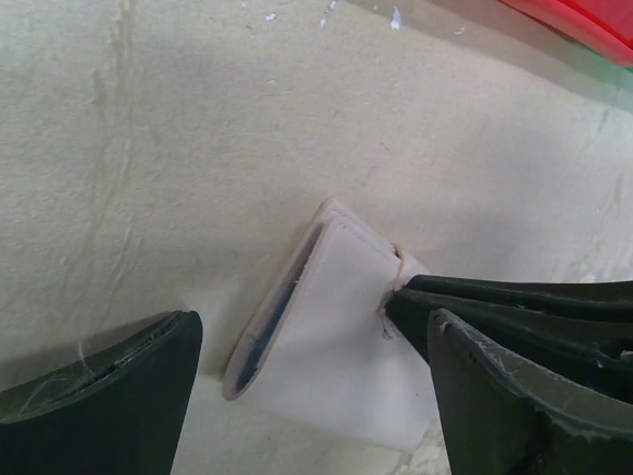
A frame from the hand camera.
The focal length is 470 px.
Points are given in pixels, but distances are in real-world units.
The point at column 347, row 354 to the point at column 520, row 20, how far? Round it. Estimated: 17 centimeters.
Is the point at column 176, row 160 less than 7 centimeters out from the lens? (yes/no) no
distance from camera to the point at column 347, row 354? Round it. Somewhere near 20 centimeters.
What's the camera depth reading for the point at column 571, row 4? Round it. That's 17 centimeters.
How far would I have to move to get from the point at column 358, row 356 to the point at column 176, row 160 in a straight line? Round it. About 11 centimeters.
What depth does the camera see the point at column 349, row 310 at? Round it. The camera is 19 centimeters from the point at column 349, row 310.
